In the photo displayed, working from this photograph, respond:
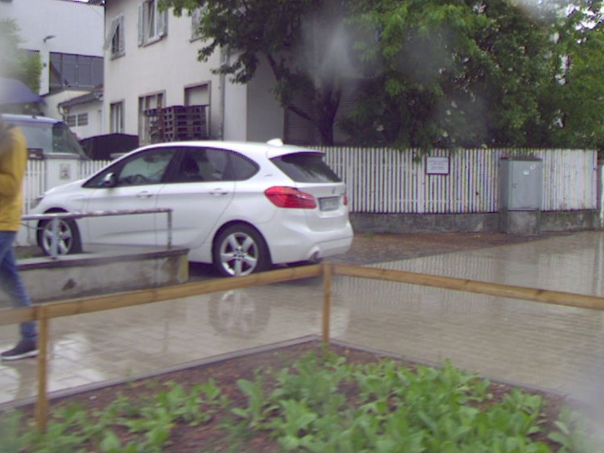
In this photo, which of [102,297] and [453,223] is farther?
[453,223]

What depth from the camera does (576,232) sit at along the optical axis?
17385 mm

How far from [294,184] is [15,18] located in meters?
43.3

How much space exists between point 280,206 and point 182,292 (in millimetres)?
1478

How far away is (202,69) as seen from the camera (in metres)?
21.3

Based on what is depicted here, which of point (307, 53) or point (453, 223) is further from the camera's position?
point (307, 53)

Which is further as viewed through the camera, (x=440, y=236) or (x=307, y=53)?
(x=307, y=53)

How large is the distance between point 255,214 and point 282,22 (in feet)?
26.6

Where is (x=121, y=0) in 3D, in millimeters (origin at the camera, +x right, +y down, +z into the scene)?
(-6150, -7411, 28126)

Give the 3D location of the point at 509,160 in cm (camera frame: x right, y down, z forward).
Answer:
(387, -124, 1675)

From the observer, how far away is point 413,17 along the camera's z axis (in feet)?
46.4

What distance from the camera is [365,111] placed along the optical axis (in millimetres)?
16077

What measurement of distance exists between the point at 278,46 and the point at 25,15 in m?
36.5

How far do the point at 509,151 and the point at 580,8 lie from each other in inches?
121

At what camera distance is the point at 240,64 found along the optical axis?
1730 centimetres

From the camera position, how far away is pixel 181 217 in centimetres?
980

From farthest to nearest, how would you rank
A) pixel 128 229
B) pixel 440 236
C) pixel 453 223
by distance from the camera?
1. pixel 453 223
2. pixel 440 236
3. pixel 128 229

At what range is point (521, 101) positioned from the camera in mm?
17111

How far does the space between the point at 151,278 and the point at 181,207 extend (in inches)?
51.8

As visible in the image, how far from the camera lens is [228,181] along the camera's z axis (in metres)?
9.61

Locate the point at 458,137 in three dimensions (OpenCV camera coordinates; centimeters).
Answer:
(302, -169, 1713)

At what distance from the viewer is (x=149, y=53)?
1000 inches

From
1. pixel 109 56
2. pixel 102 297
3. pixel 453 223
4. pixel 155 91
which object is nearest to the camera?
pixel 102 297
